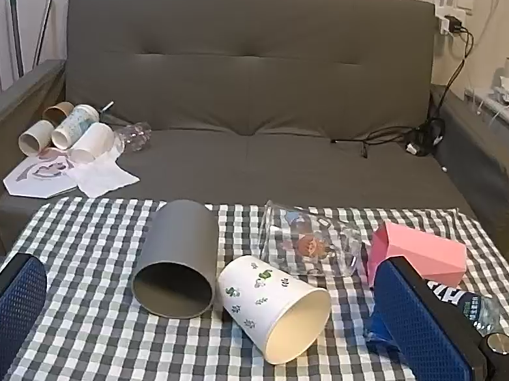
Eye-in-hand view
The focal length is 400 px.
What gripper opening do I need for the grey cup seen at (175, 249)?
approx. 6.8 cm
